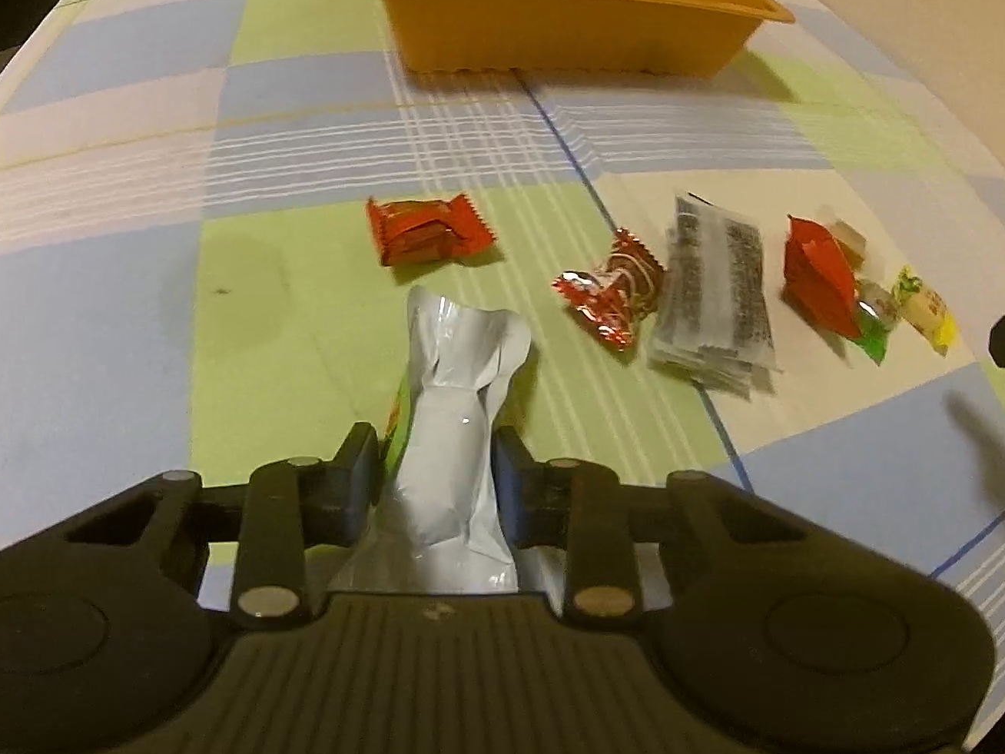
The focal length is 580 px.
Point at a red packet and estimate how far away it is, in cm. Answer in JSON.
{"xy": [429, 231], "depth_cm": 21.5}
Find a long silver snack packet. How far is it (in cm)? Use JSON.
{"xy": [452, 427], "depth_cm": 14.4}
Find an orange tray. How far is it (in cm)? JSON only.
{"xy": [568, 35], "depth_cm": 30.1}
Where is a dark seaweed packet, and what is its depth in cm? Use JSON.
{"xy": [714, 297], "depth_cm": 18.8}
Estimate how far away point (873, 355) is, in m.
0.195
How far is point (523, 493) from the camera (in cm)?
10.0
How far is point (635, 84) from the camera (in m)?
0.327
